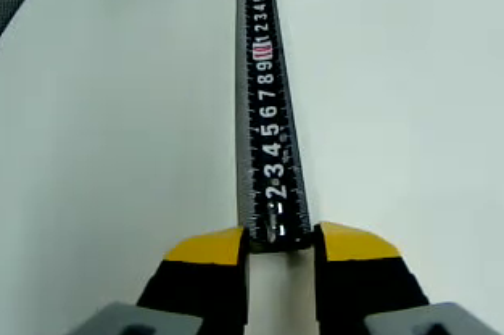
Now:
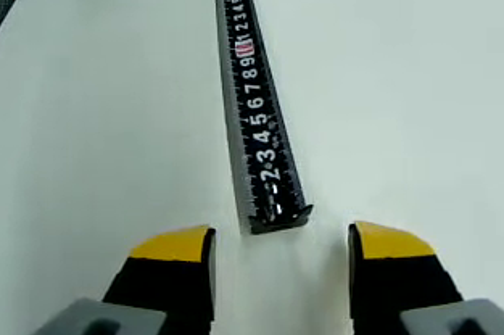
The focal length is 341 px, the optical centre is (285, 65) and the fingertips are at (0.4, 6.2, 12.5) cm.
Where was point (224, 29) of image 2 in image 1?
[243, 29]
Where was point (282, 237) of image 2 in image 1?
[283, 260]
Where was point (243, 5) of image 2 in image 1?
[265, 5]
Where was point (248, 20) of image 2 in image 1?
[269, 21]
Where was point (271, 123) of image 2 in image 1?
[283, 135]
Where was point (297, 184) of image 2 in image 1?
[305, 205]
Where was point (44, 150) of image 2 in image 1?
[53, 146]
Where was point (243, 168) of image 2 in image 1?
[248, 183]
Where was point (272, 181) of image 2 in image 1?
[278, 199]
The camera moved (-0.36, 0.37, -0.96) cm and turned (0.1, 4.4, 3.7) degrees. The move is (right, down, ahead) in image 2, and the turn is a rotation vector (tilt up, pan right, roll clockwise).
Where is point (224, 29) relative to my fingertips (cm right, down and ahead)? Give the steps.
Same point in image 1: (243, 29)
Lens distortion: too large to triangulate
Depth by eye ≈ 20.8 cm
Right of the camera = (x − centre x) × depth / focal length = (224 − 285) × 20.8 / 341 = -3.7 cm
Down from the camera = (y − centre y) × depth / focal length = (29 − 65) × 20.8 / 341 = -2.2 cm
From the fingertips = (right, down, depth) − fingertips = (-3.7, -2.2, 20.8) − (0.4, 6.2, 12.5) = (-4.1, -8.4, 8.3) cm
Would closing now pinch that exact spot? no
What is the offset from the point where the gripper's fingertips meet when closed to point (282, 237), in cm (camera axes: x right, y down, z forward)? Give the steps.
Same point in image 1: (283, 260)
Lens distortion: too large to triangulate
Depth by eye ≈ 13.4 cm
Right of the camera ≈ -0.1 cm
Down from the camera ≈ 7.4 cm
From the fingertips = (right, down, depth) − fingertips = (-0.1, 7.4, 13.4) − (0.4, 6.2, 12.5) = (-0.5, 1.2, 0.9) cm
Would closing now pinch that exact spot? maybe
